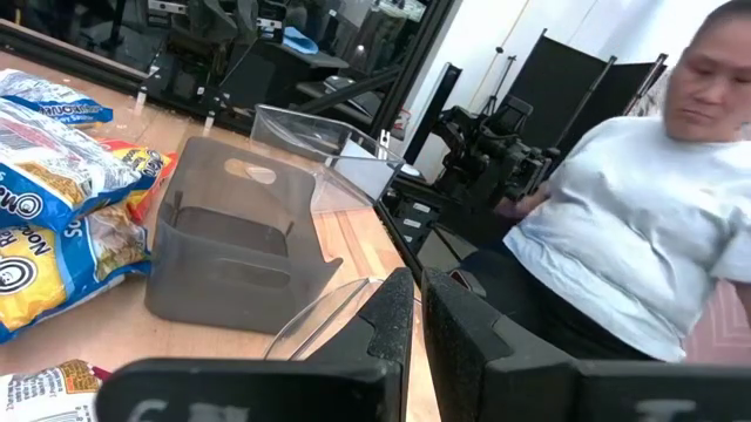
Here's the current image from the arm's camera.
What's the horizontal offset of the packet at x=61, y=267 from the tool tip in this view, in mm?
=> left by 198 millimeters
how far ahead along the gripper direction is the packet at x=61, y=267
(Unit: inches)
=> 3.9 inches
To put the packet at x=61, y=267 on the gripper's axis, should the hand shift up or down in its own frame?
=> down
